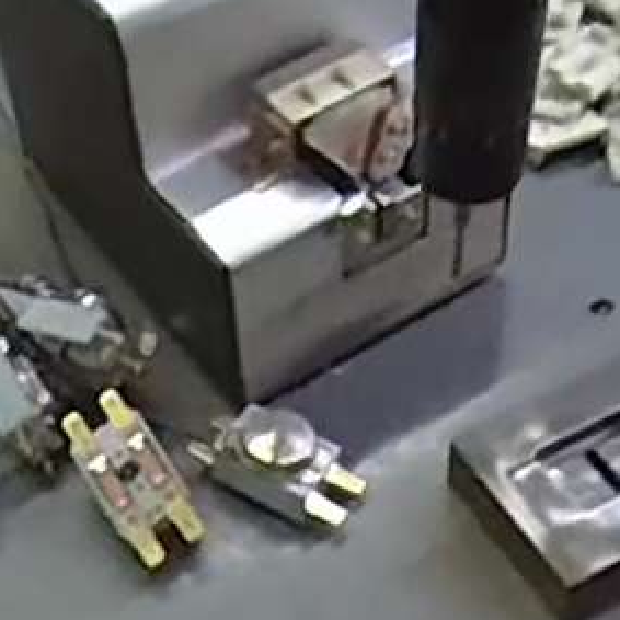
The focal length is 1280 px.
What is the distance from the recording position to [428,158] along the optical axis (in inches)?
14.69

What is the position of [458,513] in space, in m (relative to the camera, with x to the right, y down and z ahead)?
(0.050, 0.069, 0.444)

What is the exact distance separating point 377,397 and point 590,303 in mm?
105

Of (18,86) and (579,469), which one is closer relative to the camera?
(579,469)

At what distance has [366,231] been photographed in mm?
445

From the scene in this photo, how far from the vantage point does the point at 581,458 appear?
0.444m

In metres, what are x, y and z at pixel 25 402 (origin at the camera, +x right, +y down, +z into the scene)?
(-0.100, 0.033, 0.449)

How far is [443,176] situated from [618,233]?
182 mm

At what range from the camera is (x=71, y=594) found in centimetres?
43.1

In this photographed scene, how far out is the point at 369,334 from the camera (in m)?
0.483

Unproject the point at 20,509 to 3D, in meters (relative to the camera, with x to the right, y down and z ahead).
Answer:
(-0.103, 0.071, 0.455)

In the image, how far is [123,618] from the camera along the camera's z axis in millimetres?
424

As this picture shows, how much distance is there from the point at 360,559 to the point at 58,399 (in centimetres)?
11.8

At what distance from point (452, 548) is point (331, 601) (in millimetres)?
45

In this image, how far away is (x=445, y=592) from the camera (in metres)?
0.432

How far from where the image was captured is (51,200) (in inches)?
21.41

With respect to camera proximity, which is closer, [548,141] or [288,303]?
[288,303]

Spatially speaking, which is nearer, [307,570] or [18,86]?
[307,570]

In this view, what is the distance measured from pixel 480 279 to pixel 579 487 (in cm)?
10.8

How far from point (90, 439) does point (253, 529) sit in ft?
0.209

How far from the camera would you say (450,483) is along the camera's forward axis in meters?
0.450

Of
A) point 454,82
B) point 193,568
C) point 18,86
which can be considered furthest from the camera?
point 18,86

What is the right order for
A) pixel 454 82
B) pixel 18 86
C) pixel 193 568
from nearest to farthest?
pixel 454 82
pixel 193 568
pixel 18 86
